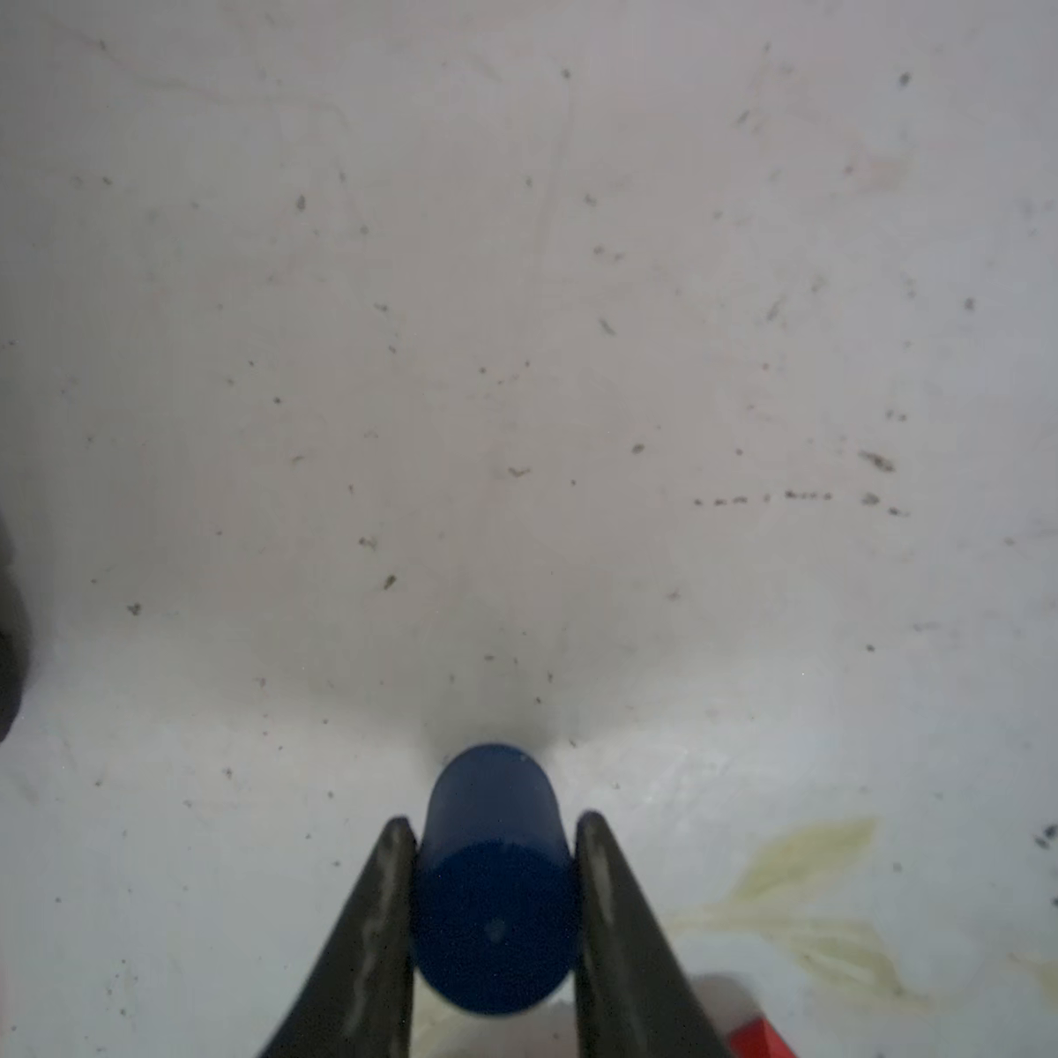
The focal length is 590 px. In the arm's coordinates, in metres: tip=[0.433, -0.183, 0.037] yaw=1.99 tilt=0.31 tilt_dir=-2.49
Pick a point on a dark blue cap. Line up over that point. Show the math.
Dark blue cap: at (492, 880)
Spot straight below the gripper: (493, 850)
Gap right in the image ≈ 0.001 m
Gap up in the image ≈ 0.009 m, ignoring height (the point only appears below the landing spot because of the viewpoint)
Image right, in the arm's axes = (cos(yaw), sin(yaw)) = (cos(1.99), sin(1.99)) = (-0.407, 0.913)
Image up, in the arm's axes = (-sin(yaw), cos(yaw)) = (-0.913, -0.407)
Move = gap right × image right + gap up × image up = 0.001 × (-0.407, 0.913) + 0.009 × (-0.913, -0.407) = (-0.009, -0.003) m
Target = tip + move = (0.433, -0.183) + (-0.009, -0.003) = (0.424, -0.186) m
Distance to move = √((-0.009)² + (-0.003)²) = 0.009 m
Lined up to begin with (within 0.02 m)? 0.009 < 0.02, so yes
